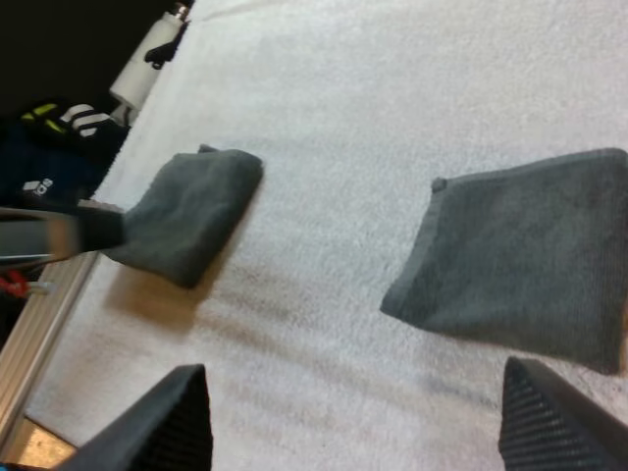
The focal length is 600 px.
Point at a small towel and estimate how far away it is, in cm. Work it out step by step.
Position in the image: (517, 264)
Edge pixels: (499, 343), (542, 161)
Span in the image = sqrt((542 - 499)**2 + (343 - 161)**2) = 187 px
Actual span ~ 13.5 cm
Depth = focal length * actual span / span in the image = 600 * 13.5 / 187 = 43.3 cm
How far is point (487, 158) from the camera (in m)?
0.457
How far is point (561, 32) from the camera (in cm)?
46.7
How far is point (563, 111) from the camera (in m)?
0.438
